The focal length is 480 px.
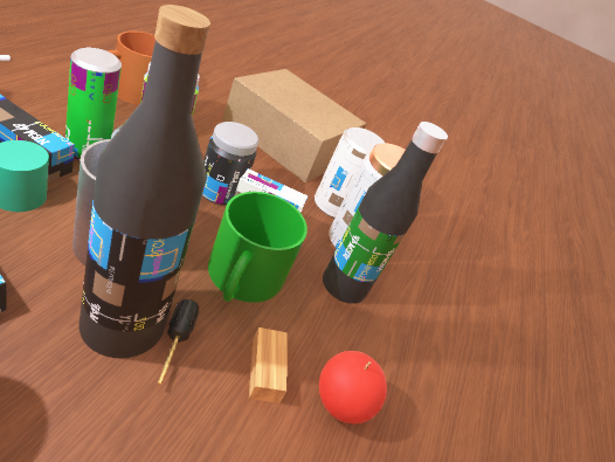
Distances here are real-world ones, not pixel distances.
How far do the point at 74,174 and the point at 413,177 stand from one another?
402 millimetres

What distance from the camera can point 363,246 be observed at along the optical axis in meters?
0.531

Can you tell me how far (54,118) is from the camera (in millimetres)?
648

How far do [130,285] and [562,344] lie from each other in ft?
1.892

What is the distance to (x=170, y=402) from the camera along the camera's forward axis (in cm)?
42.9

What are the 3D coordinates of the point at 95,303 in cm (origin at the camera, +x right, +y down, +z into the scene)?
(-17.1, 5.8, 40.1)

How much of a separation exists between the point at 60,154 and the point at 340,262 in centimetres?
34.3

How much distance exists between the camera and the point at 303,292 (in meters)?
0.574

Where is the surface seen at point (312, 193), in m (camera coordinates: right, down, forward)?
(0.009, -0.058, 0.727)

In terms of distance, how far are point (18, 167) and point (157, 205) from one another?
0.816 ft

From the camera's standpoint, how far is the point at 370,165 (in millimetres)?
578

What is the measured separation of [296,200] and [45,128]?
306mm

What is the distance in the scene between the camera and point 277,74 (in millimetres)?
811

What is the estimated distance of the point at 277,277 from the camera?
0.524 meters

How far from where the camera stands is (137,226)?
33.9 centimetres

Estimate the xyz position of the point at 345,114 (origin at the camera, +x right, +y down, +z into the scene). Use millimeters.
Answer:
(64, -194, 786)

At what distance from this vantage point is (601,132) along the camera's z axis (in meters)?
1.536
